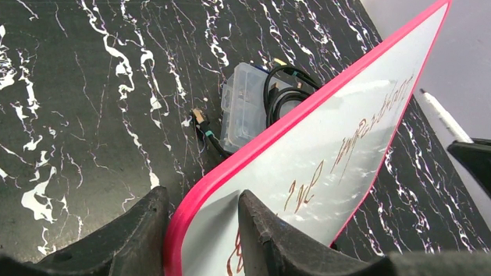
[INFO] the white marker lateral position vs fingertips (cm; positive means right): 26.3
[INFO] the whiteboard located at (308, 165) side relative to gripper (left/right): right
[INFO] end effector to the white marker axial (cm): 18.0
